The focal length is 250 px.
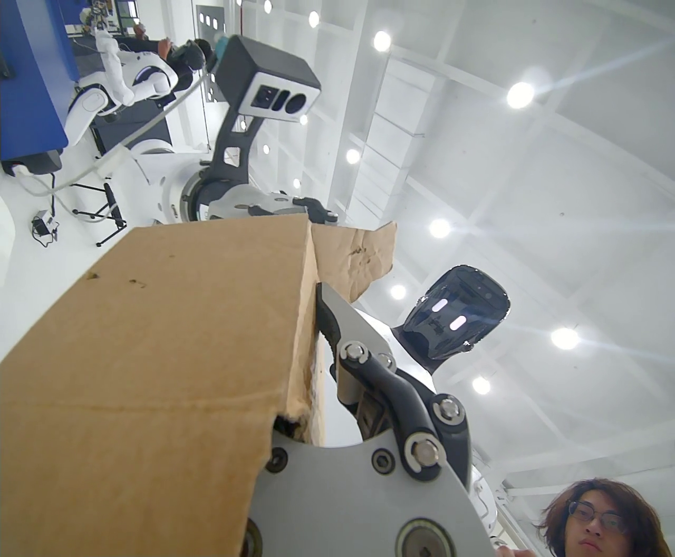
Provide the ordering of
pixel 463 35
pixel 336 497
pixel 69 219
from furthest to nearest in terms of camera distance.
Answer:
1. pixel 463 35
2. pixel 69 219
3. pixel 336 497

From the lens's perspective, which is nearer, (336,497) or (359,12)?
(336,497)

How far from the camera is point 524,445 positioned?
5607 millimetres

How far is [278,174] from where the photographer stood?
8.301 m

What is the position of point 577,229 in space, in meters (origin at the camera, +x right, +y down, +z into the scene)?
(3.953, -0.893, 3.756)

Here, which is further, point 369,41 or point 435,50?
point 369,41

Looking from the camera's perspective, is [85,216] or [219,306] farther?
[85,216]

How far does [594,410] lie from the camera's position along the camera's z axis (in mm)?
4328

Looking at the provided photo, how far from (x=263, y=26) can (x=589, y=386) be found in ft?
35.780

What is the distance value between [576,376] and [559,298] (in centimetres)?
159.0

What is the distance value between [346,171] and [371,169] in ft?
2.981

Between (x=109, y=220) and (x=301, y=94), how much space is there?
4.068 m

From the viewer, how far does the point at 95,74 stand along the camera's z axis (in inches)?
58.57

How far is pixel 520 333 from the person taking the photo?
4.972 m

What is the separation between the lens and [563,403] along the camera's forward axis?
187.00 inches

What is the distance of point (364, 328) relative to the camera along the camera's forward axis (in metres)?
0.099

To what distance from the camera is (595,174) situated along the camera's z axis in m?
3.349

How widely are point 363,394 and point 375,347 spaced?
1.7cm

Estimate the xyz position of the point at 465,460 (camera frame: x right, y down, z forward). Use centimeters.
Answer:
(3.7, 4.7, 6.5)

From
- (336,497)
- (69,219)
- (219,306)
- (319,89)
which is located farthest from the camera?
(69,219)

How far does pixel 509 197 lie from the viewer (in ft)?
14.151

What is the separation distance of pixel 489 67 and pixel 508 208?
229.8 centimetres

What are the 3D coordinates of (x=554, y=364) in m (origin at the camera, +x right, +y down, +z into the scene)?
(4.420, 1.537, 4.684)
